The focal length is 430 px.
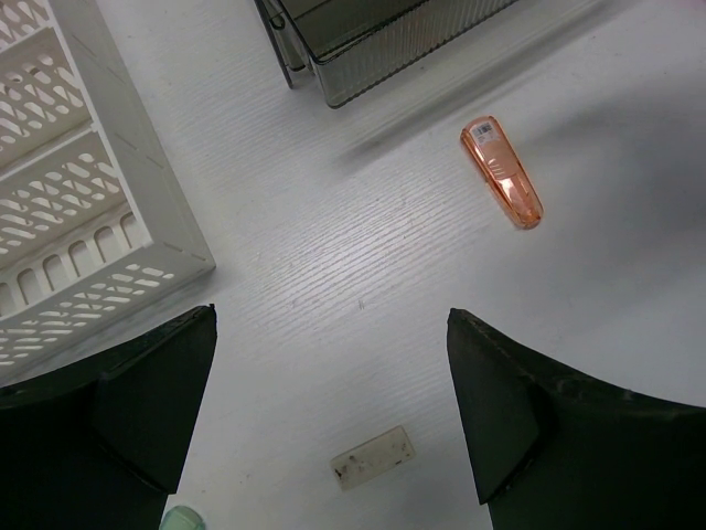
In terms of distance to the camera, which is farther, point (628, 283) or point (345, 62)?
point (628, 283)

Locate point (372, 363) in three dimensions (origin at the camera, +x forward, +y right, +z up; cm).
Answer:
(30.4, 1.9, -6.6)

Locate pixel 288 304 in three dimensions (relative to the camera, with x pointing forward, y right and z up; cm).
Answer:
(31.7, -4.1, -2.5)

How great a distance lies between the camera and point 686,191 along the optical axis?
0.299 m

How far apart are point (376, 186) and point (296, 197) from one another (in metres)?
0.061

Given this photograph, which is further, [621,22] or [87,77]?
[621,22]

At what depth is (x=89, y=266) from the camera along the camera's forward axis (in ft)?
1.103

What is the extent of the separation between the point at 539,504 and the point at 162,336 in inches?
3.72

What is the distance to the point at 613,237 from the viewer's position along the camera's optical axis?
0.983 feet

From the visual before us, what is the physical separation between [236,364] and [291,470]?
8.3 centimetres

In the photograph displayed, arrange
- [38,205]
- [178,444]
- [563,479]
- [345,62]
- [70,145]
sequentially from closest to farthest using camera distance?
1. [563,479]
2. [178,444]
3. [345,62]
4. [70,145]
5. [38,205]

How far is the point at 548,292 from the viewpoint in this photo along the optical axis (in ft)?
0.979

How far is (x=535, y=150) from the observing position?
0.315 m

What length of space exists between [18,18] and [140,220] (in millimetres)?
259

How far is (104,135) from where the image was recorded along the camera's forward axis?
0.828 feet

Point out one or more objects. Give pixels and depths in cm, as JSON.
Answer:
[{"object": "orange marker", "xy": [502, 171], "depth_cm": 30.4}]

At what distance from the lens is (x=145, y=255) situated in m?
0.253

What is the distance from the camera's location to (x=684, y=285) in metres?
0.290
